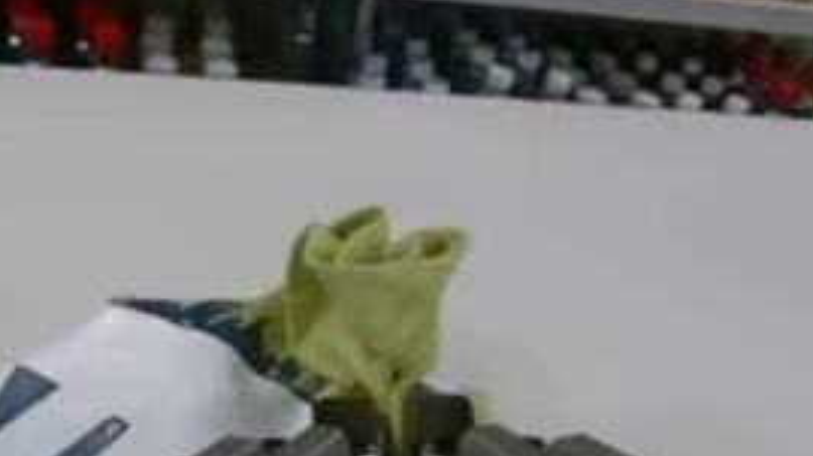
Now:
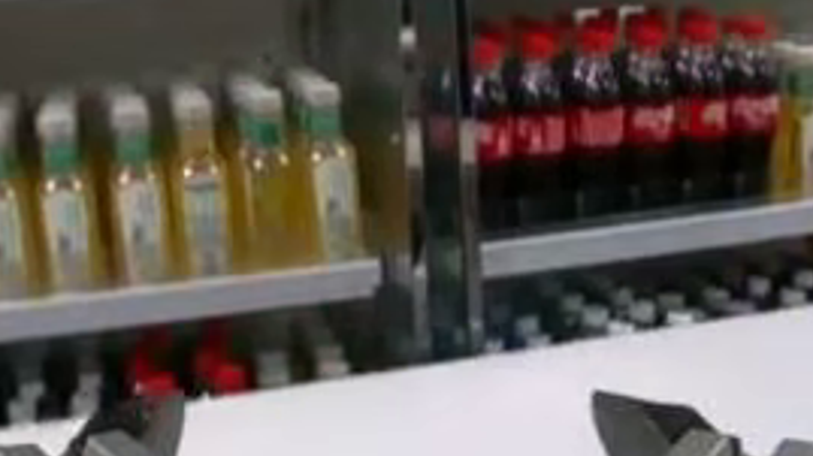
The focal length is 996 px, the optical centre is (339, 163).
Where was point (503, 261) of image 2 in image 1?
out of view
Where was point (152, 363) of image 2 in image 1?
[35, 2]
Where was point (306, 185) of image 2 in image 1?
out of view
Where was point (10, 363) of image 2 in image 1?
out of view
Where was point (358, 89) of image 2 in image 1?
out of view
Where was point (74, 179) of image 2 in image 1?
out of view
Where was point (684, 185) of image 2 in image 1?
out of view
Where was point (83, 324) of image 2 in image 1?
out of view
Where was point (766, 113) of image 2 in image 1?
out of view
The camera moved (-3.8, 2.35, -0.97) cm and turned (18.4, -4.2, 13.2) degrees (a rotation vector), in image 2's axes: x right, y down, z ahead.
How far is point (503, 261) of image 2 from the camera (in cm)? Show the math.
In image 1: out of view, so can't triangulate
Depth by eye: about 112.7 cm
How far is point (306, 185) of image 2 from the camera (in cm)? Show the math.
In image 1: out of view, so can't triangulate
Depth by eye: about 111.4 cm
